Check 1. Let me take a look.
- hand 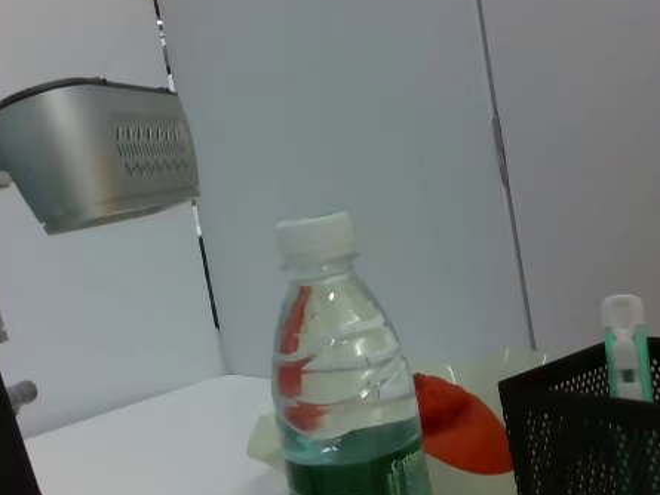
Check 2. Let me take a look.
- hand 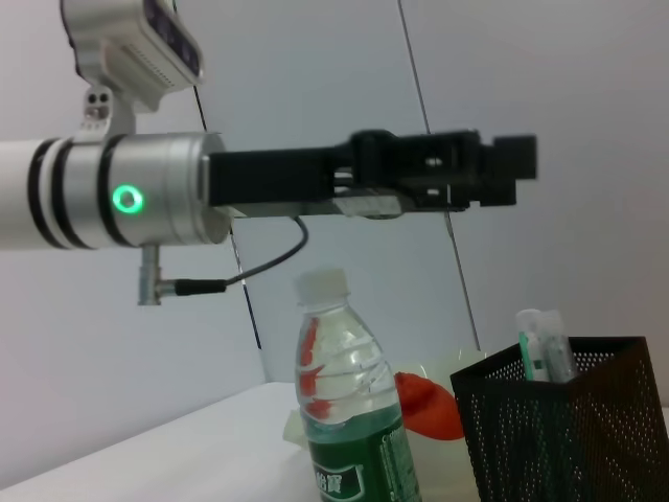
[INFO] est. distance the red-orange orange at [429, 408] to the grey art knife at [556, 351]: 16 cm
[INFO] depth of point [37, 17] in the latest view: 80 cm
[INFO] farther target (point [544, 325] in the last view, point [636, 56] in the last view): Point [636, 56] in the last view
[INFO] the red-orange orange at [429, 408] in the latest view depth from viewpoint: 48 cm
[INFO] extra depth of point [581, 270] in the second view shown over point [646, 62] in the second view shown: 7 cm
